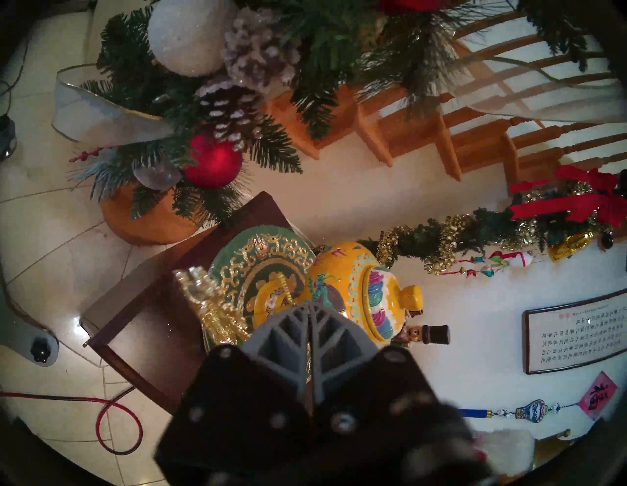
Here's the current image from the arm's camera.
1. How far does the spot at (284, 179) lie from the point of view of this shot?
106.0 centimeters.
2. How far does the spot at (369, 157) lie from the point of view of this shot?
83.3 centimeters.
3. How far does the spot at (320, 331) lie from the point of view of this shot?
8.6 centimeters.
4. How far does the spot at (520, 132) lie from the point of view of this shot?
67.5 centimeters.
5. How far does the spot at (333, 199) lie from the point of view of this shot?
104.1 centimeters.
